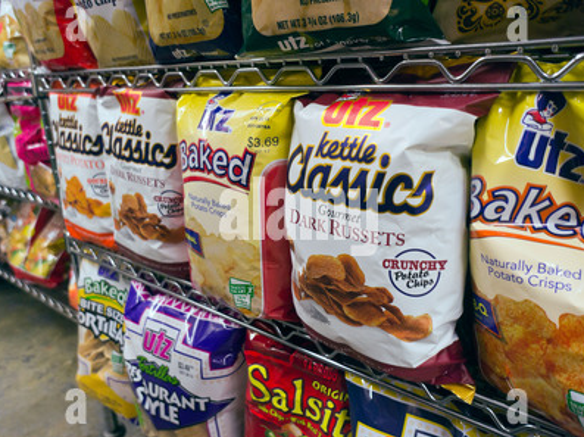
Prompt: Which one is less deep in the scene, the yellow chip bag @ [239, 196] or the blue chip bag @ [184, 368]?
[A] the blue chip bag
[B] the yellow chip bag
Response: B

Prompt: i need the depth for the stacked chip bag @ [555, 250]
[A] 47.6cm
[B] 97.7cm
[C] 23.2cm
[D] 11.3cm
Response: A

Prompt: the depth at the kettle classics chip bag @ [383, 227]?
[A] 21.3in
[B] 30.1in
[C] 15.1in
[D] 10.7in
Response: A

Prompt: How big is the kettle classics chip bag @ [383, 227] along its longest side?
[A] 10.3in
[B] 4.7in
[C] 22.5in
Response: A

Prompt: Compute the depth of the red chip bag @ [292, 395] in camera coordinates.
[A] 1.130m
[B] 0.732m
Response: B

